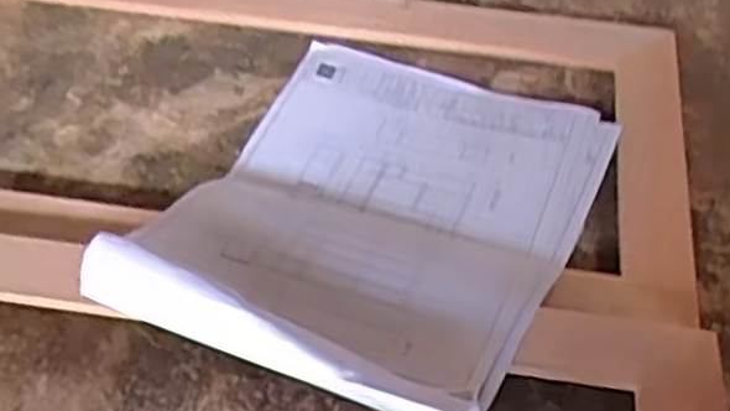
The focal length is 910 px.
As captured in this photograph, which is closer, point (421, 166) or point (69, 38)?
point (421, 166)

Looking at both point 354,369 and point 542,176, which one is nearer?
point 354,369

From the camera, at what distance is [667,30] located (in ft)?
3.23

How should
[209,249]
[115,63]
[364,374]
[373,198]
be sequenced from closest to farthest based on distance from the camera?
[364,374], [209,249], [373,198], [115,63]

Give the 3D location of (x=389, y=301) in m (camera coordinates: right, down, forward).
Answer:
(0.018, 0.072, 0.685)

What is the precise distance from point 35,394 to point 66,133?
27.6cm

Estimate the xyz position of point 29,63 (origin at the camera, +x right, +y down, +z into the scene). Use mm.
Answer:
(-343, -144, 934)

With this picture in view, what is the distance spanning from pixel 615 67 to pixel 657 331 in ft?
1.29

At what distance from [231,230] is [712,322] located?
15.93 inches

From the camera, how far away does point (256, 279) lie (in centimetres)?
69.7

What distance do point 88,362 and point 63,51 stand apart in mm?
380

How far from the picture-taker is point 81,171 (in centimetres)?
84.3

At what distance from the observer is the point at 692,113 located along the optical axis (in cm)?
93.7

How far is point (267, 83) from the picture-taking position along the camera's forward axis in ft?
3.06

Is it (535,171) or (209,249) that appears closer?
(209,249)

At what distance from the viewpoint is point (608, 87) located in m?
0.94

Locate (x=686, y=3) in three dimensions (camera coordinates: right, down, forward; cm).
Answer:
(36.5, -23.0, 104.6)

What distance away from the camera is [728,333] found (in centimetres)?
74.6

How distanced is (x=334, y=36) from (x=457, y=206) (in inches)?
10.34

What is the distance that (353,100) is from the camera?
2.937ft

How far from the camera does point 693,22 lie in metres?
1.02

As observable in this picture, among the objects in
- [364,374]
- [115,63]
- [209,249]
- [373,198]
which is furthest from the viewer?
[115,63]

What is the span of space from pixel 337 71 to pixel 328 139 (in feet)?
0.34
